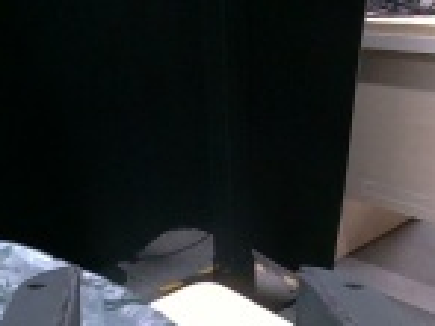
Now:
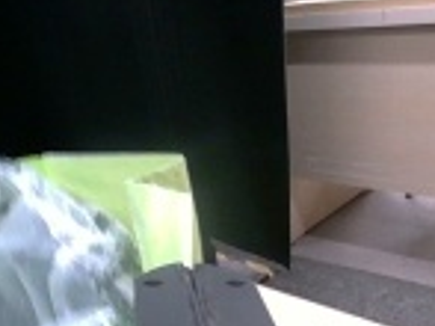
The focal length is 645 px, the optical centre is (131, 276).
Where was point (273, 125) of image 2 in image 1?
[335, 146]
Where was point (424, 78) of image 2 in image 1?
out of view
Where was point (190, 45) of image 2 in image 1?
[260, 53]
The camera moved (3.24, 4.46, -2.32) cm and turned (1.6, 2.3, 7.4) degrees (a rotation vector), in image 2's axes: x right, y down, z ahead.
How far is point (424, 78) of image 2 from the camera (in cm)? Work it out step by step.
In image 1: out of view, so can't triangulate
Depth by eye ≈ 150.7 cm
